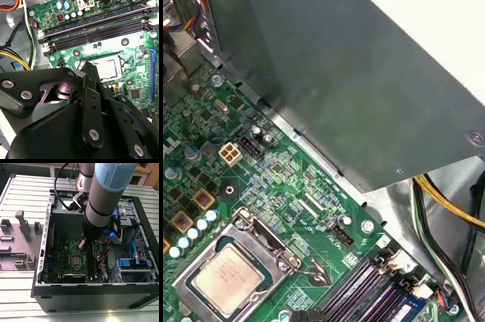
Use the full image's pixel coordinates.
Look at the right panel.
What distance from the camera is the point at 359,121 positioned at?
0.160m

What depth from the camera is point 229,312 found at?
0.203 metres

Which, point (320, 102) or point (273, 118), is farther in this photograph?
point (273, 118)

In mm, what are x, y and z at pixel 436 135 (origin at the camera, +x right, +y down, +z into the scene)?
(37, -8, 125)

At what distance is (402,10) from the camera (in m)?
0.099

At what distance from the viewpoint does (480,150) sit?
113 millimetres

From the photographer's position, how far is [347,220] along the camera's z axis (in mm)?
226

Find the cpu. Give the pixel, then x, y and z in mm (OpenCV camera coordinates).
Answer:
[229,279], at (-55, 69, 205)

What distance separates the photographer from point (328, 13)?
0.380 feet

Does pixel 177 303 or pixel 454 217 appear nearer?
pixel 177 303

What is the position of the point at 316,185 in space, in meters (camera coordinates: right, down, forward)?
(-0.005, 0.015, 0.230)

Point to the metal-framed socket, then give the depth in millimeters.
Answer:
(280, 252), 214 millimeters

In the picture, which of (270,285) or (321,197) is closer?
(270,285)

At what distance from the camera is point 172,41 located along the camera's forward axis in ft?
0.655

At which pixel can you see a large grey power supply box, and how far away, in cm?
(407, 65), 10.8 cm

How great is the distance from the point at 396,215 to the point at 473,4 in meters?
0.161

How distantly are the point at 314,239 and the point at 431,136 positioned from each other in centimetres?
11.9

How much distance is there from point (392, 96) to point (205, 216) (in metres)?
0.140

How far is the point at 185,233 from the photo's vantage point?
210mm

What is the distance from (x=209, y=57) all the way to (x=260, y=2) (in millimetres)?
110
